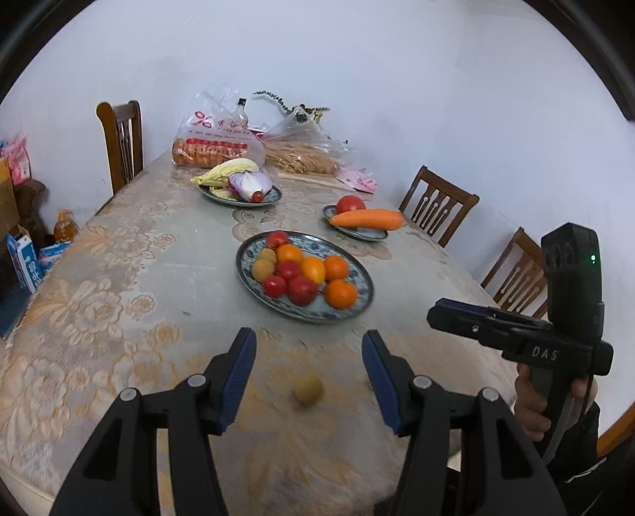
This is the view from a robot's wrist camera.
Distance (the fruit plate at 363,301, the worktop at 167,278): 22.8 cm.
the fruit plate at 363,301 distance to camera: 28.4 cm.
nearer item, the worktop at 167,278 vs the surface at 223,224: The worktop at 167,278.
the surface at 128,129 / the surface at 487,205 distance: 176.8 cm.
